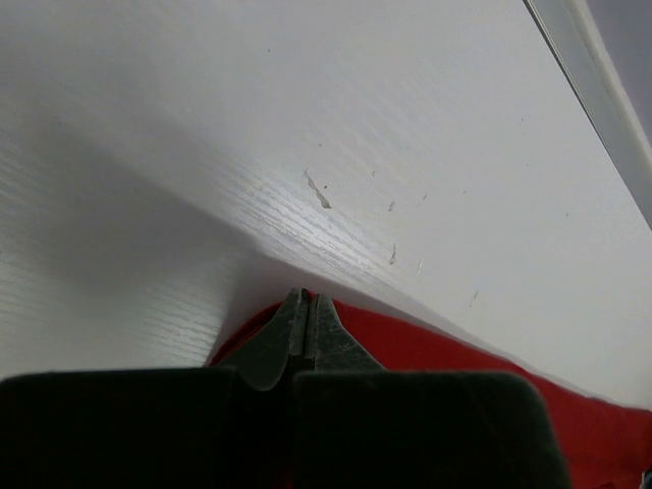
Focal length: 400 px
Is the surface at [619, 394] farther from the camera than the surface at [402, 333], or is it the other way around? the surface at [619, 394]
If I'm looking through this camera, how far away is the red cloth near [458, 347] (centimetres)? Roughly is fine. 25 cm
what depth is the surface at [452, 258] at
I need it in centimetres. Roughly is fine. 22 cm
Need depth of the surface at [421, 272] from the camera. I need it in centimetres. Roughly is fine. 21 cm
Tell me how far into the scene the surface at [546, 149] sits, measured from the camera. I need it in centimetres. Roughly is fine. 23 cm
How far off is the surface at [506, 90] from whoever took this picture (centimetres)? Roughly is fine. 20 cm
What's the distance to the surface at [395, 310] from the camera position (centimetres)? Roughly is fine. 21 cm
